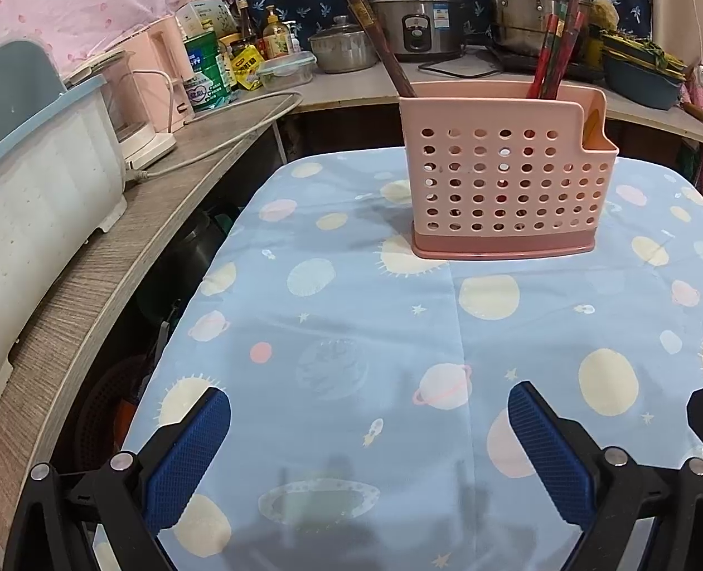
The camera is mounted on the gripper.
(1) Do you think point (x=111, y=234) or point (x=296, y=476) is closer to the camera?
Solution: point (x=296, y=476)
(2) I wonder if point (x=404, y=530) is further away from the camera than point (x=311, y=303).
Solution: no
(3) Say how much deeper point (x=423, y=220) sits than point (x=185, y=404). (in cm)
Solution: approx. 4.2cm
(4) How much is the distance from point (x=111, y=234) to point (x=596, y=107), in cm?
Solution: approx. 53.7cm
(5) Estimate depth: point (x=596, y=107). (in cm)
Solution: approx. 22.3cm
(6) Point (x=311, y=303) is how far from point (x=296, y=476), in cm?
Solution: approx. 14.6cm
